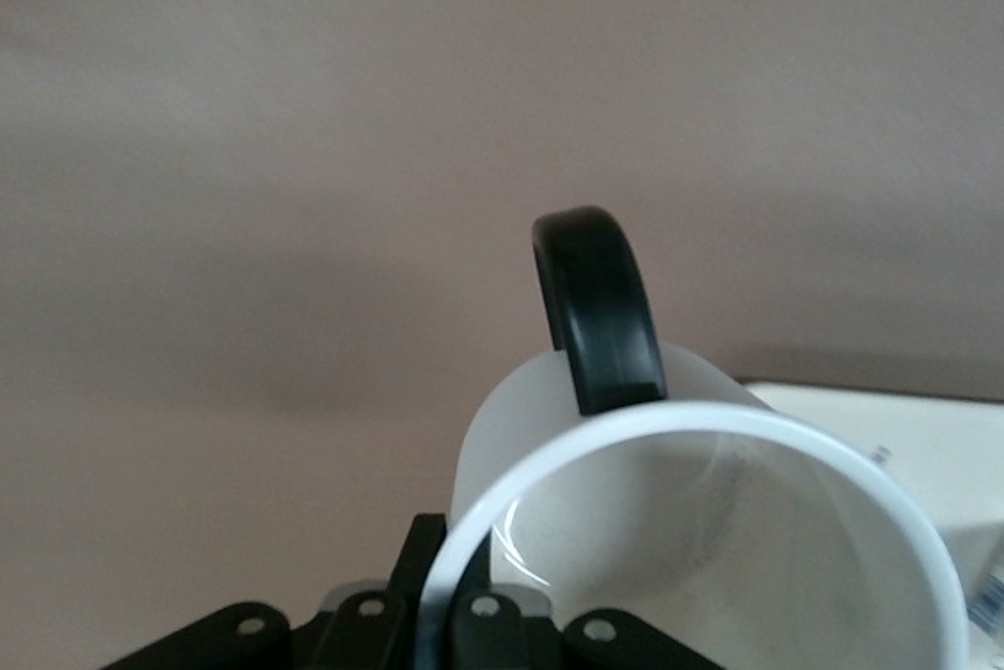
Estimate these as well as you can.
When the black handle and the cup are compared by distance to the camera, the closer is the black handle.
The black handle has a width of 0.7 in.
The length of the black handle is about 1.4 in.
